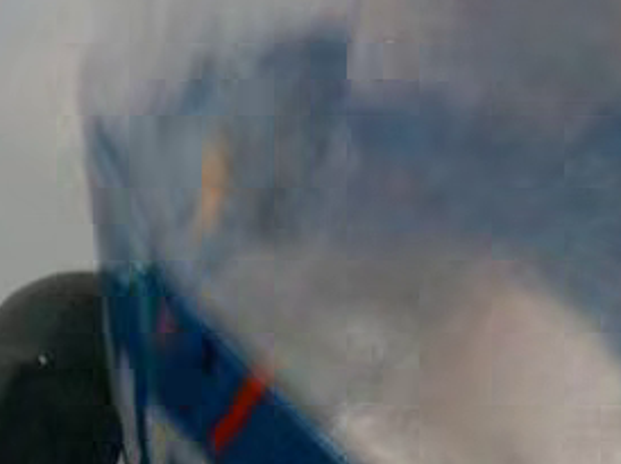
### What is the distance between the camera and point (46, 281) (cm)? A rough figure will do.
Roughly 8 centimetres from the viewpoint.

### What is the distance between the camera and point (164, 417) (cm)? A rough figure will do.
Roughly 8 centimetres from the viewpoint.

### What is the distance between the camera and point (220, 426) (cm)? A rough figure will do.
Roughly 7 centimetres from the viewpoint.

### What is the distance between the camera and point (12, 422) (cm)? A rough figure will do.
Roughly 7 centimetres from the viewpoint.

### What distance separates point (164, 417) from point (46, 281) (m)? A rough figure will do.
roughly 0.02 metres

